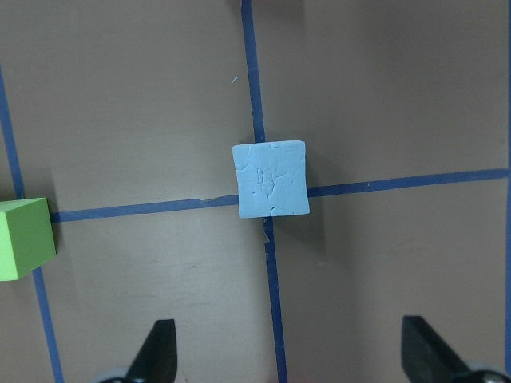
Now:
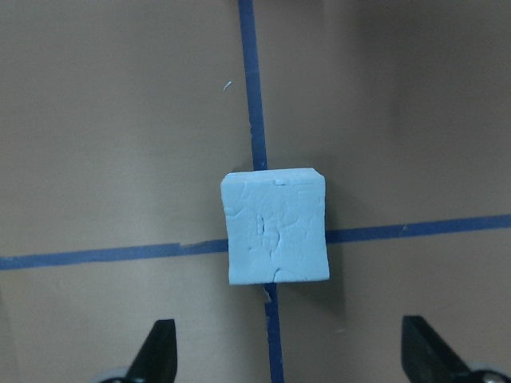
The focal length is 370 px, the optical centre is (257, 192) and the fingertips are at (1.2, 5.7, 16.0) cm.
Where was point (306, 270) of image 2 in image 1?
[293, 208]
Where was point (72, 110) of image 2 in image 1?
[117, 100]
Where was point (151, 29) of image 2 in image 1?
[175, 39]
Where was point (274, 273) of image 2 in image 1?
[270, 210]
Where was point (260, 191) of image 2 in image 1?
[260, 152]
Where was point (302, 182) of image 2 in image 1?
[289, 145]
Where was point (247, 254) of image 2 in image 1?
[251, 196]
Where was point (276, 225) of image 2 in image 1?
[271, 176]
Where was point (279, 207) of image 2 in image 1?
[273, 163]
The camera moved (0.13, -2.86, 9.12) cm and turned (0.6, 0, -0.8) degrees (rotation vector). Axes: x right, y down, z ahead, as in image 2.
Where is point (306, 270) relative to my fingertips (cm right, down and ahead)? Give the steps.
Match in image 1: (293, 208)
Lens distortion: small
With the camera's turn undone = (293, 208) rotated by (-0.6, 0, 0.8) degrees = (293, 212)
Disparity in y = 212 - 270 = -58 px
Pixels from centre = 212 - 192 = 20 px
Depth = (focal length * move down - pixels from centre * move ahead) / disparity = (370 * (-2.86) - 20 * 9.12) / (-58) = (-1058.2 - 182.4) / (-58) = -1240.6 / (-58) = 21.4 cm
Right of the camera = (x - centre x) * depth / focal length = (306 - 257) * 21.4 / 370 = 2.8 cm
Down from the camera = (y - centre y) * depth / focal length = (270 - 192) * 21.4 / 370 = 4.5 cm
From the fingertips = (right, down, depth) - fingertips = (2.8, 4.5, 21.4) - (1.2, 5.7, 16.0) = (1.6, -1.2, 5.4) cm
If I closed now, would that point be between the fingertips? no
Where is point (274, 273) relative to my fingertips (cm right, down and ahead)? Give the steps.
Match in image 1: (270, 210)
Lens distortion: small
With the camera's turn undone = (270, 210) rotated by (-0.6, 0, 0.8) degrees = (270, 214)
Disparity in y = 214 - 273 = -59 px
Pixels from centre = 214 - 192 = 22 px
Depth = (focal length * move down - pixels from centre * move ahead) / disparity = (370 * (-2.86) - 22 * 9.12) / (-59) = (-1058.2 - 200.64) / (-59) = -1258.84 / (-59) = 21.3 cm
Right of the camera = (x - centre x) * depth / focal length = (274 - 257) * 21.3 / 370 = 1.0 cm
Down from the camera = (y - centre y) * depth / focal length = (273 - 192) * 21.3 / 370 = 4.7 cm
From the fingertips = (right, down, depth) - fingertips = (1.0, 4.7, 21.3) - (1.2, 5.7, 16.0) = (-0.2, -1.0, 5.3) cm
If I closed now, would that point be between the fingertips? no
